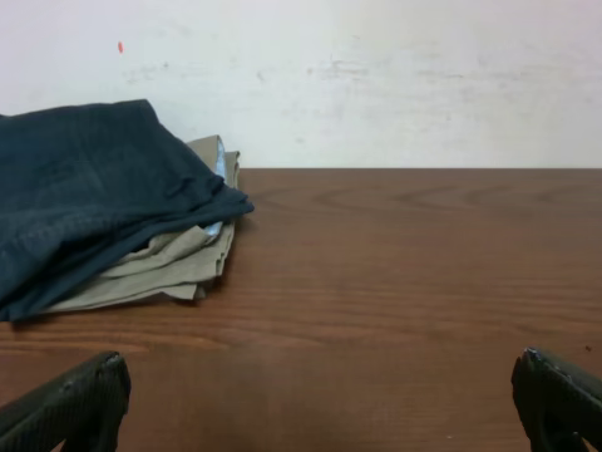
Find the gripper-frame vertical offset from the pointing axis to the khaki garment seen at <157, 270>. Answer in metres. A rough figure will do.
down by 0.12 meters
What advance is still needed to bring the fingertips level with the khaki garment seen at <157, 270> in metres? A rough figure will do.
0.23 meters
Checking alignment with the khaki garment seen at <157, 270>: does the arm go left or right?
left
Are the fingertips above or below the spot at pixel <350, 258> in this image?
below
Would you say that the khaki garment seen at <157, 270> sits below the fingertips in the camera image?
no
